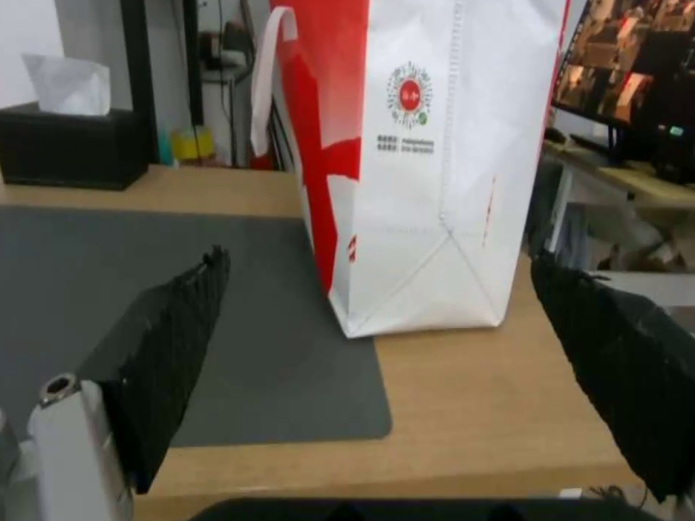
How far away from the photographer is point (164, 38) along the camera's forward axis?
1217 mm

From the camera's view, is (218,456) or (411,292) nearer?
(218,456)

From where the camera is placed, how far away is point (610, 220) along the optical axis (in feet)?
5.33

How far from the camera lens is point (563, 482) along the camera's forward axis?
332mm

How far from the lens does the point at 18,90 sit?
0.74 metres

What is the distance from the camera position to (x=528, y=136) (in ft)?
1.26

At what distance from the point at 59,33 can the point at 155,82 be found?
425mm

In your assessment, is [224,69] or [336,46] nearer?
[336,46]

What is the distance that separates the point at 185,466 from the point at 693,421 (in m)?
0.31

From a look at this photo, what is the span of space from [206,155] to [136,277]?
0.68 m

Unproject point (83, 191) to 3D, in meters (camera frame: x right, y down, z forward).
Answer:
(-0.485, -0.096, 0.654)

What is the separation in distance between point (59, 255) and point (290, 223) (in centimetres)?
33.3

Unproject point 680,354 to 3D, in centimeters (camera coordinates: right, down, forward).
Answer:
(7.4, 1.6, 7.7)

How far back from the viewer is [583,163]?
1284 mm

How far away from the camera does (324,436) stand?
0.32 meters

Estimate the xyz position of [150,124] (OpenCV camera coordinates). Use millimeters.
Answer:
(-512, -266, 927)

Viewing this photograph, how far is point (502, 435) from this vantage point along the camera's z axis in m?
0.34

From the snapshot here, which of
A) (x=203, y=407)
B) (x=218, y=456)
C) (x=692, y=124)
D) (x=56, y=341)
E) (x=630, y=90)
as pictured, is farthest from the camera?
(x=630, y=90)

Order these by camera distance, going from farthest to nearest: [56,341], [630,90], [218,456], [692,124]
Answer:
1. [630,90]
2. [692,124]
3. [56,341]
4. [218,456]

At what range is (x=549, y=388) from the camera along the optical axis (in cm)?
38.9

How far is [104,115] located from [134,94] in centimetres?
25.1

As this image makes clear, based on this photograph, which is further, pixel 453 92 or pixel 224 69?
pixel 224 69

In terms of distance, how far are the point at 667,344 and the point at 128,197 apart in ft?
2.46
